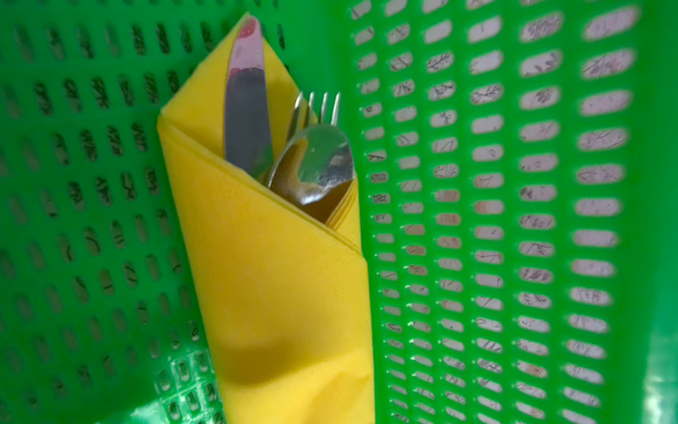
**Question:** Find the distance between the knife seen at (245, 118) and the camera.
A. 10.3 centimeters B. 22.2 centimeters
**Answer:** A

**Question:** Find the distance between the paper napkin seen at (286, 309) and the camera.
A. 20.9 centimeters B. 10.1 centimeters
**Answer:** B

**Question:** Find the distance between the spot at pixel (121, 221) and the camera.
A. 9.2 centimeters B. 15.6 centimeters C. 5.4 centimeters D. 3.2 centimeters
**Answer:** A

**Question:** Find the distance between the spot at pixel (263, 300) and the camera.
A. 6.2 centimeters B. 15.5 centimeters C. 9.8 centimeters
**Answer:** C

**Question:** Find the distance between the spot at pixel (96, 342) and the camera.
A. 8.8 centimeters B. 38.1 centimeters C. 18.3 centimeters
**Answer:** A

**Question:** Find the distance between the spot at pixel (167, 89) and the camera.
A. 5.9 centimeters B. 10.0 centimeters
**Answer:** B

